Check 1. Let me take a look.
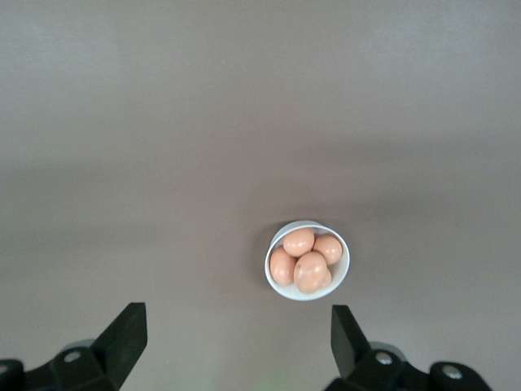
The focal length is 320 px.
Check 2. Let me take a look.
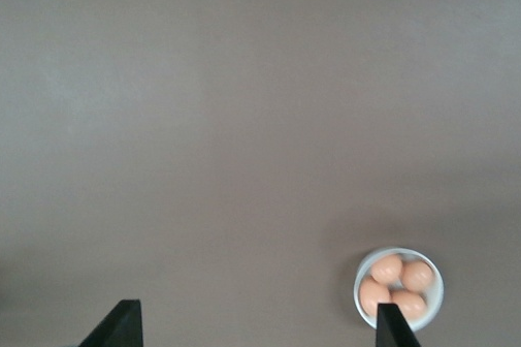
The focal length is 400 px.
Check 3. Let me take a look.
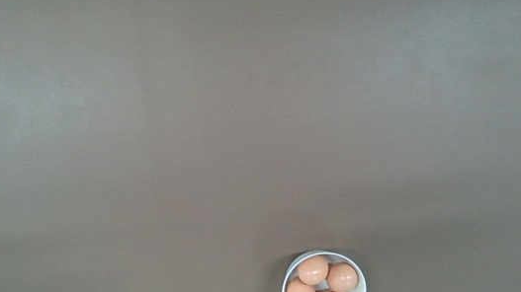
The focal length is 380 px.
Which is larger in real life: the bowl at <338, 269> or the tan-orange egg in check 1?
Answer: bowl
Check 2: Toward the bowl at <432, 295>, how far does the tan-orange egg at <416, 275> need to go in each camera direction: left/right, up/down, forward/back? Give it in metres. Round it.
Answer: right: 0.03; down: 0.03; forward: 0.01
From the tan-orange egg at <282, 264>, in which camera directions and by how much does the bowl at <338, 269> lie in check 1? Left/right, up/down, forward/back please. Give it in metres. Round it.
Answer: right: 0.08; down: 0.01; forward: 0.02
